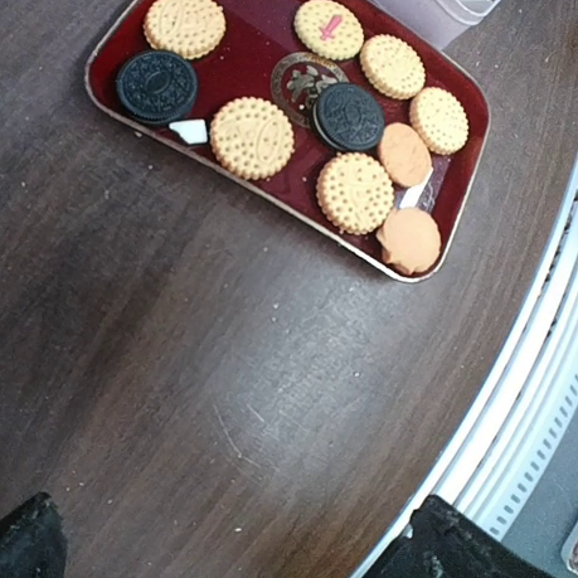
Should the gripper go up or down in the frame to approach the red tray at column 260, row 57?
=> Up.
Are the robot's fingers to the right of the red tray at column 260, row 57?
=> No.
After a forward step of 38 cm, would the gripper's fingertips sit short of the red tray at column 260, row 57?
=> No.
